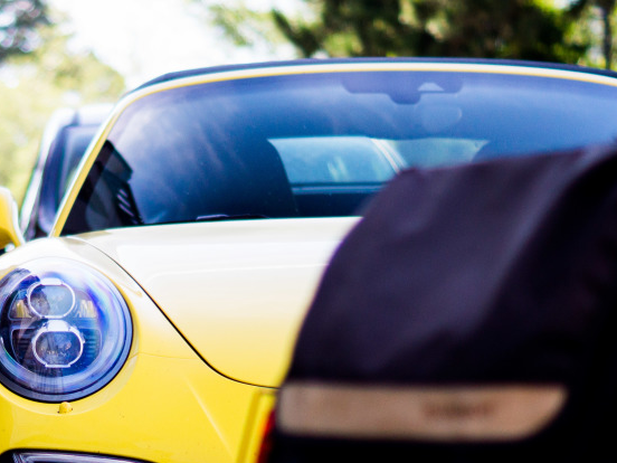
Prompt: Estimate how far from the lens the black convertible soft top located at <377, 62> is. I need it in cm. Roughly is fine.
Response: 419 cm or so.

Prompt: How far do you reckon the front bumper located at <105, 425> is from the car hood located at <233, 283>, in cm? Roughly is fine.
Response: Roughly 38 cm in a straight line.

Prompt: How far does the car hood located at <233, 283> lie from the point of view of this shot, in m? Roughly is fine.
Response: That's 3.23 m.

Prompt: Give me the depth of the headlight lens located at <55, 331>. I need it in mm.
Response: That's 3174 mm.

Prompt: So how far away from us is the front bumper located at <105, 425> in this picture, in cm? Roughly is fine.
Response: Somewhere near 307 cm.

